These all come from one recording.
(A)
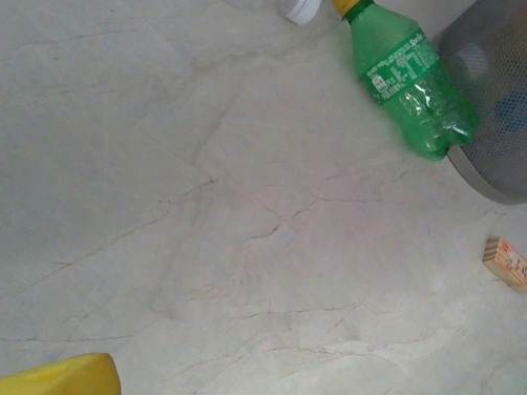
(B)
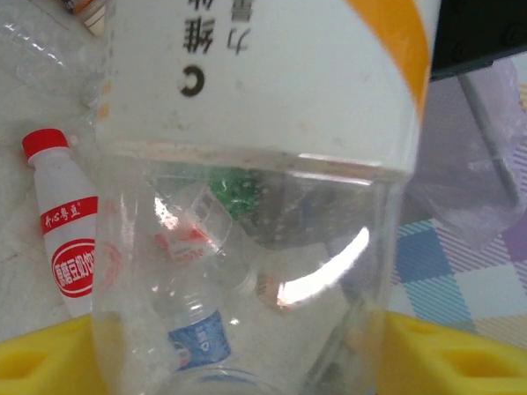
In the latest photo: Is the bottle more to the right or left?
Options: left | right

left

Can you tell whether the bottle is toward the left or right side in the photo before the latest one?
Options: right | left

right

